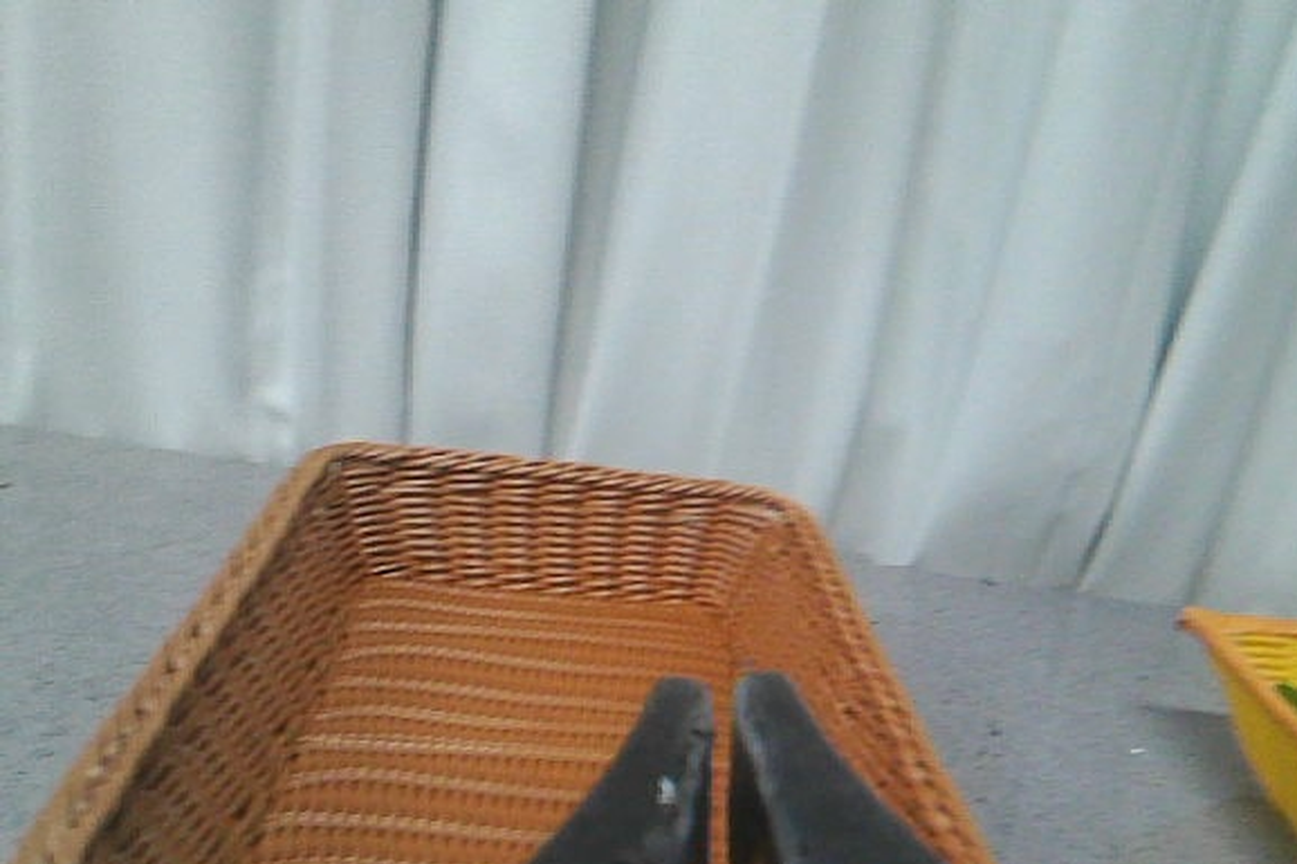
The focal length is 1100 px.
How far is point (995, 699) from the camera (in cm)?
55.1
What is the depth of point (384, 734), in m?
0.404
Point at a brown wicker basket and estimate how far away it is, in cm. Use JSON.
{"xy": [436, 633], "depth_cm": 47.7}
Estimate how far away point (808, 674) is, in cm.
43.8
